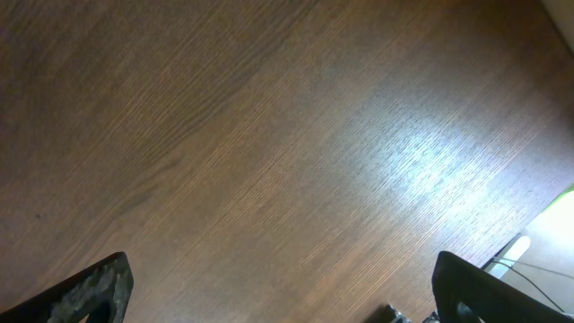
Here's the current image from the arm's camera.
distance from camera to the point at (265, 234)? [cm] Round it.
33 cm

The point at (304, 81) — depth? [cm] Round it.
29 cm

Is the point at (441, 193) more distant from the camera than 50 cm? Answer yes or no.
no

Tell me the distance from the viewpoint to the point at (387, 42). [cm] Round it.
30 cm

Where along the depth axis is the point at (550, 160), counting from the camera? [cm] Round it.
35 cm

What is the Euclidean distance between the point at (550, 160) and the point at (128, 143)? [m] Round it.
0.48 m

